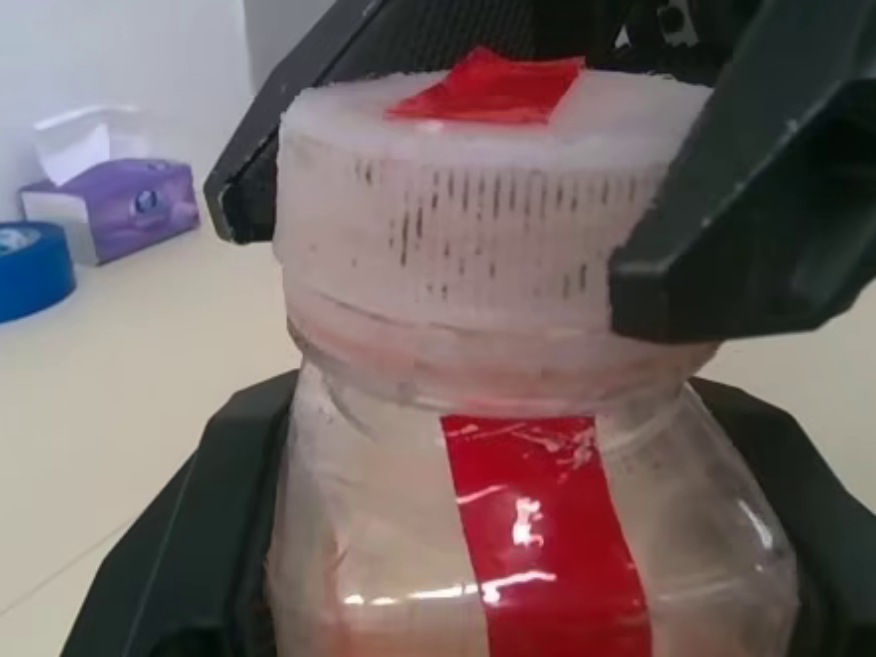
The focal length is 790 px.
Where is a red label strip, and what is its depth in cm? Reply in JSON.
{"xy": [558, 576], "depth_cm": 5.7}
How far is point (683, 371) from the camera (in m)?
0.064
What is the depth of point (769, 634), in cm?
6.0
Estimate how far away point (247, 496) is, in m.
0.068
